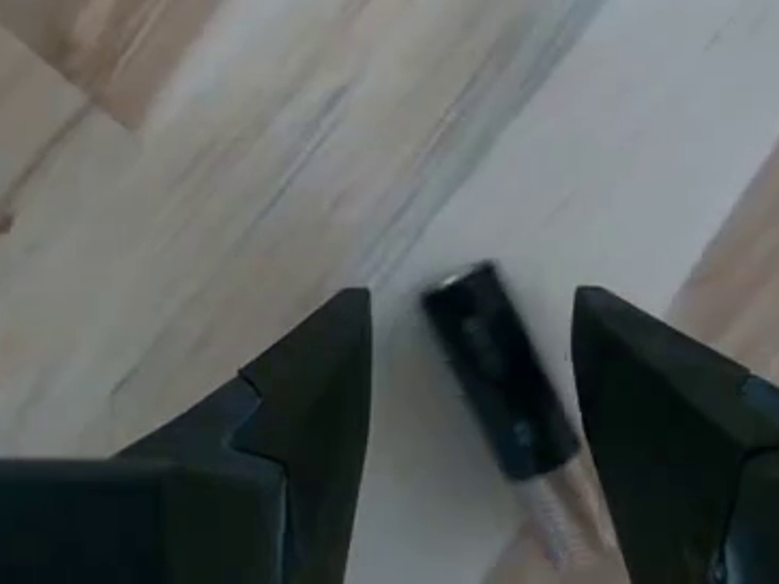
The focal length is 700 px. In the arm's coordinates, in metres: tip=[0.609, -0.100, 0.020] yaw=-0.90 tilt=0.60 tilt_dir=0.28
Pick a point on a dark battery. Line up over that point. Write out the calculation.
Dark battery: pixel (501, 374)
Where the gripper would land: (465, 320)
Gap right in the image ≈ 0.006 m
Gap up in the image ≈ -0.009 m
Image right, in the arm's axes = (cos(yaw), sin(yaw)) = (cos(-0.90), sin(-0.90)) = (0.622, -0.783)
Image up, in the arm's axes = (-sin(yaw), cos(yaw)) = (0.783, 0.622)
Move = gap right × image right + gap up × image up = 0.006 × (0.622, -0.783) + (-0.009) × (0.783, 0.622) = (-0.003, -0.010) m
Target = tip + move = (0.609, -0.100) + (-0.003, -0.010) = (0.606, -0.110) m
Length of the move = √((-0.003)² + (-0.010)²) = 0.010 m
Lined up before the move (within 0.02 m)? 0.010 < 0.02, so yes
